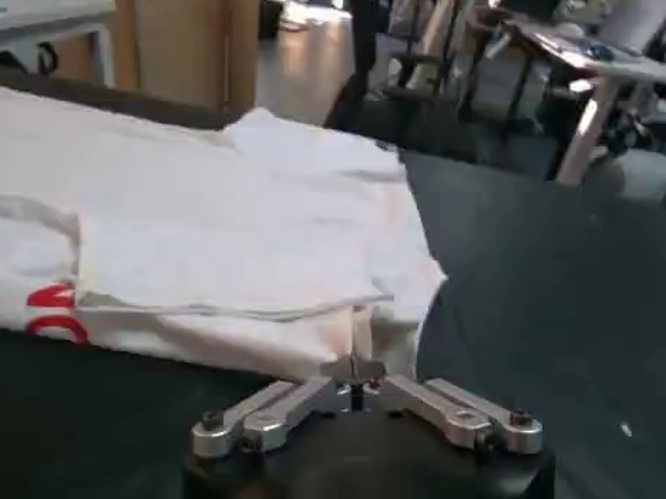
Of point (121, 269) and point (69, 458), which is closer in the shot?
point (69, 458)

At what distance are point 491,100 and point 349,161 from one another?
3512 millimetres

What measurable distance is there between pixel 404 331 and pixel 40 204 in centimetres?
27.9

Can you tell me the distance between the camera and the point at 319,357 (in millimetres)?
245

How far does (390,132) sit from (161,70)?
4.363 ft

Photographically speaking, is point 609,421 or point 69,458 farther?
point 609,421

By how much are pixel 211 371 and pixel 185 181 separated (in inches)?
8.56

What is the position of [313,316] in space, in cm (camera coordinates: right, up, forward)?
(-1.1, -3.9, 27.1)

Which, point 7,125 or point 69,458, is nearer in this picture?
point 69,458

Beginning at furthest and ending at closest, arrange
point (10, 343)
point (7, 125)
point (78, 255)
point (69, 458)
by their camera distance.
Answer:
1. point (7, 125)
2. point (78, 255)
3. point (10, 343)
4. point (69, 458)

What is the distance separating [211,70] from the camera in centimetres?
245.2

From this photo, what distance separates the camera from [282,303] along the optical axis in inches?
11.08

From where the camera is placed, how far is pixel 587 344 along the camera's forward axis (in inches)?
12.32

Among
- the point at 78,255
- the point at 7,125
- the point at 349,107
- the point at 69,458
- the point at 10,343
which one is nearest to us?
the point at 69,458

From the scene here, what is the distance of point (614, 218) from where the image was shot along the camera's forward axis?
19.32 inches

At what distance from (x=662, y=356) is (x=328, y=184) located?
29.7 centimetres

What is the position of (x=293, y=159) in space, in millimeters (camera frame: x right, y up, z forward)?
(-41, 92, 482)

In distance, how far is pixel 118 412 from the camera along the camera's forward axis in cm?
22.1

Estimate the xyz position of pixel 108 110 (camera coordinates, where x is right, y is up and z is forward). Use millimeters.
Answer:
(-264, 164, 544)

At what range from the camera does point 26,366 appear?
0.235m

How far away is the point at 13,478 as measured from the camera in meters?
0.188

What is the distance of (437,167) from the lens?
53.7 cm

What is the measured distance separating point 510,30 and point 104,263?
213.1 centimetres
